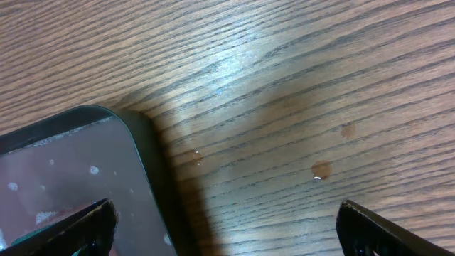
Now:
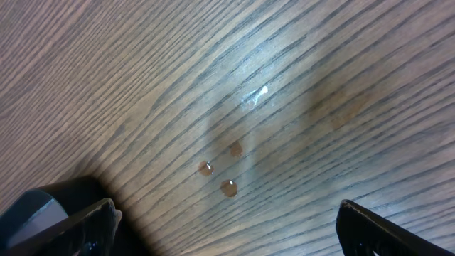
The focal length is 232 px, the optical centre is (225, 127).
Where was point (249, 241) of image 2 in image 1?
[319, 229]
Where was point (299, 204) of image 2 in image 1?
[390, 202]
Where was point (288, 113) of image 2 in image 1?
[420, 107]
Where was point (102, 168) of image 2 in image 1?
[164, 108]
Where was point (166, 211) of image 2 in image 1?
[231, 178]
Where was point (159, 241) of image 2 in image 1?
[207, 210]
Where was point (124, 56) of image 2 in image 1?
out of view
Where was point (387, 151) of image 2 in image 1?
out of view
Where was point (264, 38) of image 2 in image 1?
[431, 20]
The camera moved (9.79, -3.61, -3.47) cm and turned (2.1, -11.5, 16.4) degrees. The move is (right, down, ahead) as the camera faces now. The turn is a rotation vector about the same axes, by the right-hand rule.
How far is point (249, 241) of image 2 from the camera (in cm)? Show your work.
Same point in image 1: (319, 229)
Lens distortion: small
With the camera's turn undone = (319, 229) rotated by (-2.1, 11.5, -16.4) degrees = (412, 210)
Parallax in x = 412 − 249 = 163 px
Pixels from centre = 412 − 225 = 187 px
Depth = (focal length × move right − pixels from centre × move ahead) ÷ parallax = (232 × 9.79 − 187 × (-3.47)) ÷ 163 = (2271.28 − (-648.89)) ÷ 163 = 2920.17 ÷ 163 = 17.9 cm
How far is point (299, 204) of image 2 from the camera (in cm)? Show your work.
Same point in image 1: (390, 202)
Lens distortion: small
With the camera's turn undone = (390, 202) rotated by (-2.1, 11.5, -16.4) degrees = (496, 160)
Parallax in x = 496 − 299 = 197 px
Pixels from centre = 496 − 225 = 271 px
Depth = (focal length × move right − pixels from centre × move ahead) ÷ parallax = (232 × 9.79 − 271 × (-3.47)) ÷ 197 = (2271.28 − (-940.37)) ÷ 197 = 3211.65 ÷ 197 = 16.3 cm
